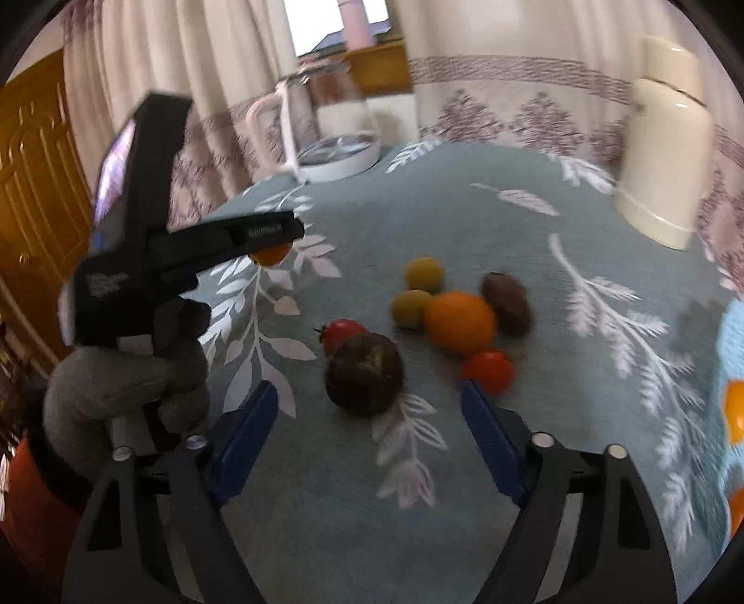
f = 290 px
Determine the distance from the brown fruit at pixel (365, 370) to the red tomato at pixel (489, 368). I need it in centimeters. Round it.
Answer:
roughly 6 cm
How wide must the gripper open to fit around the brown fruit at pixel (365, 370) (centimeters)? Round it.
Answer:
About 4 cm across.
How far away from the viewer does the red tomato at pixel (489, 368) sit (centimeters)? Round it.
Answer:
13 cm.
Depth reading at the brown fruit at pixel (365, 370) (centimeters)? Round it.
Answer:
The camera is 14 cm from the brown fruit at pixel (365, 370).
